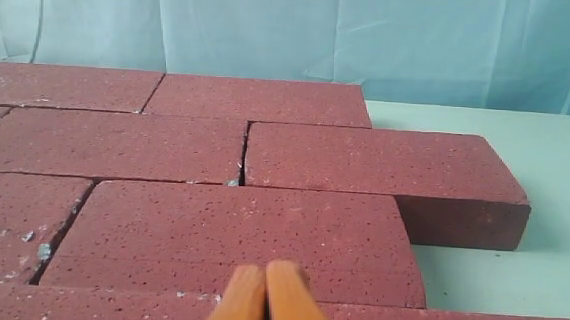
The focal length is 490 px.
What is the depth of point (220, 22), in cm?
68.1
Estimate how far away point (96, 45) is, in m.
0.72
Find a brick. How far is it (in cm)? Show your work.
Position in the image: (459, 197)
Edge pixels: (246, 176), (525, 195)
Size in pixels = √((525 - 246)² + (195 - 176)²) = 280 px
Real size ≈ 23.0 cm
Distance = focal length × real size / size in pixels = 490 × 23.0 / 280 = 40.2 cm
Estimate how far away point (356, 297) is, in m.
0.30
